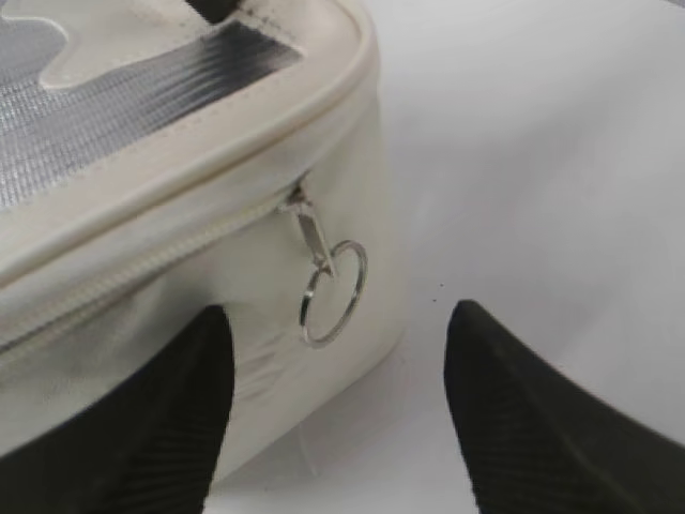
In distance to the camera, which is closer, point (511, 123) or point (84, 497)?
point (84, 497)

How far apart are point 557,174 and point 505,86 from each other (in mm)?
63

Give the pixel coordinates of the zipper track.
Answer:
(130, 276)

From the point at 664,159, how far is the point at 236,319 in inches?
8.41

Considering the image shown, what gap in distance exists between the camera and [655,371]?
191 millimetres

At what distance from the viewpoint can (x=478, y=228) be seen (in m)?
0.236

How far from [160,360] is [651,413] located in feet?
0.560

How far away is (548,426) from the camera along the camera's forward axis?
0.073m

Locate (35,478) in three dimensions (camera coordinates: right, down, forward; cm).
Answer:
(-3.6, 2.8, 6.1)

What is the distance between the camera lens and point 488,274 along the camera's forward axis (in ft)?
0.729

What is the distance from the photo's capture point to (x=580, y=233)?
22.6cm

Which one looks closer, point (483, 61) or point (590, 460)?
point (590, 460)

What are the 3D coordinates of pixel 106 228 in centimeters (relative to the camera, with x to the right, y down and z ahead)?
(-3.9, -0.1, 8.7)

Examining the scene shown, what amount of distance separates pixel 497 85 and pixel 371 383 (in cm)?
17.6

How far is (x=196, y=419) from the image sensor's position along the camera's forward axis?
95 millimetres

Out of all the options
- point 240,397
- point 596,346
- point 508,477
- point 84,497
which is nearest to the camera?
point 84,497

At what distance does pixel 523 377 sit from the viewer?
86mm

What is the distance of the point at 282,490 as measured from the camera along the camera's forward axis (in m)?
0.181
